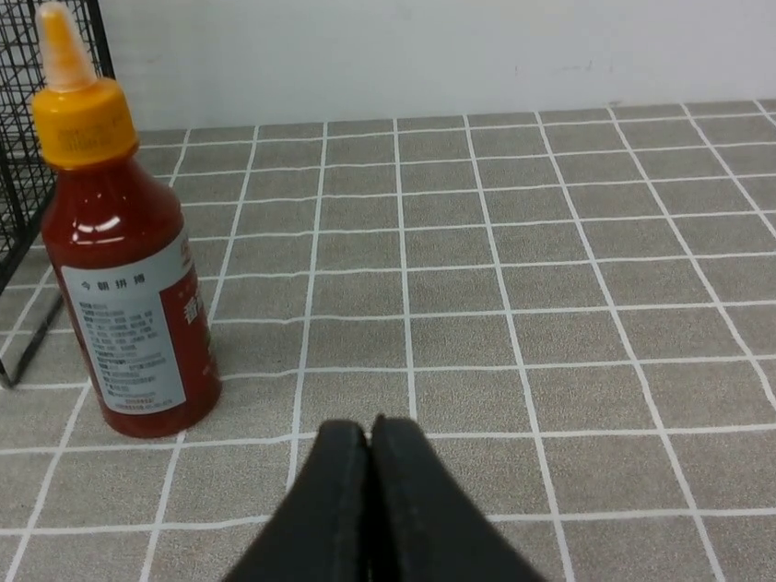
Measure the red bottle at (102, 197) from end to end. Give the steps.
Actual size ≈ 17.4 cm
Edge pixels: (40, 9), (180, 429)
Size in the image = √((180 − 40)² + (429 − 9)²) = 443 px
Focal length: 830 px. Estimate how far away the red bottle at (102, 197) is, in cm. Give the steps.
Distance = focal length × actual size ÷ size in the image = 830 × 17.4 ÷ 443 = 32.6 cm
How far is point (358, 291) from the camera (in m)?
0.43
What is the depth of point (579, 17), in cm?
54.7
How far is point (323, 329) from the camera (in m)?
0.41
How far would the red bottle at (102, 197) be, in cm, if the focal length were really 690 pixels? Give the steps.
Distance = focal length × actual size ÷ size in the image = 690 × 17.4 ÷ 443 = 27.1 cm
